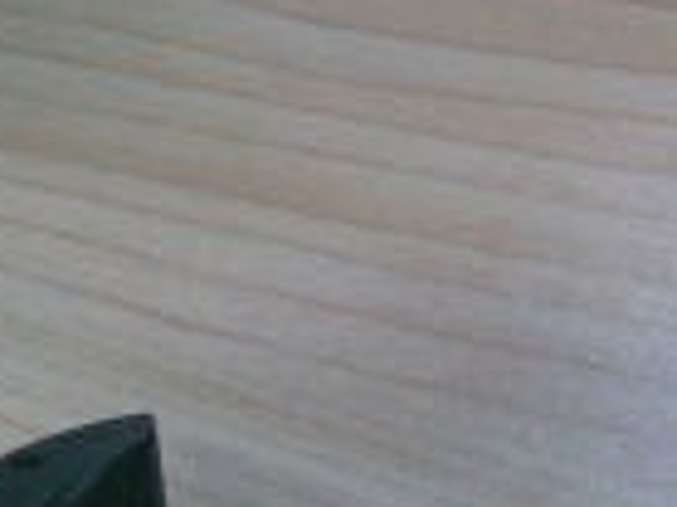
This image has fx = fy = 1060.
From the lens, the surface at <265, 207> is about 12.5cm away.
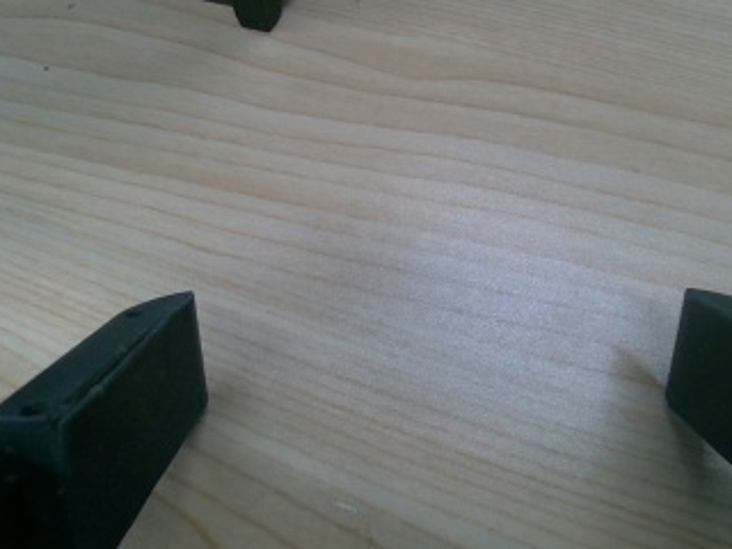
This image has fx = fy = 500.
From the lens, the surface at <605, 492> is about 8.6cm away.
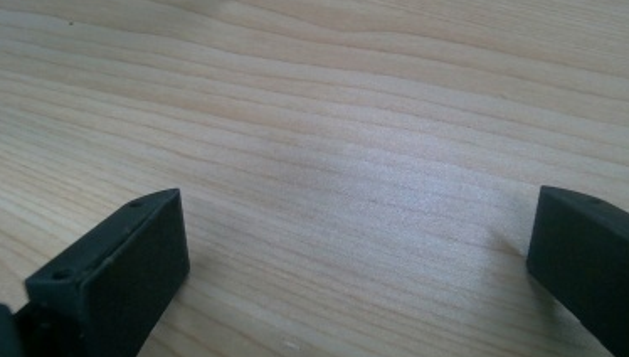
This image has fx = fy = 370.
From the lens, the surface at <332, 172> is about 10.9cm away.
